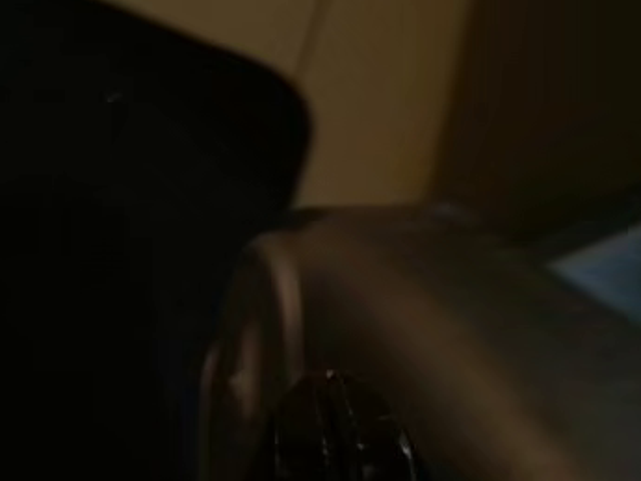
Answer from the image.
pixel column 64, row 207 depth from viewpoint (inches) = 15.6
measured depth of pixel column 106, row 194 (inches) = 16.0
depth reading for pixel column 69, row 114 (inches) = 16.1
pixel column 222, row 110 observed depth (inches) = 17.7
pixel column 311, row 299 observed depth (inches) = 5.9
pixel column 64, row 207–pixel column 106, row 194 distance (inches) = 1.0
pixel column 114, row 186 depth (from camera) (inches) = 16.1
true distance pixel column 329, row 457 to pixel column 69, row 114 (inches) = 14.4
